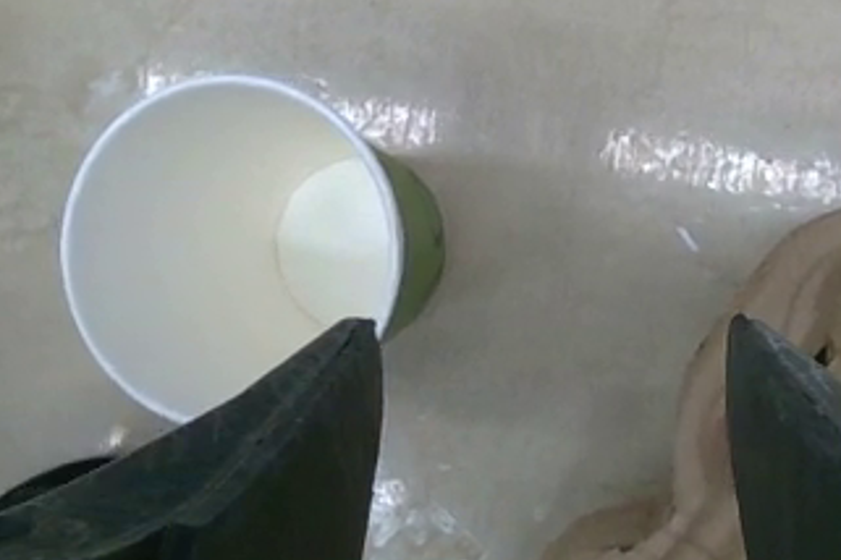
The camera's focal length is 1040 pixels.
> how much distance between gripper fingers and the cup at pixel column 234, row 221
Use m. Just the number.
0.216
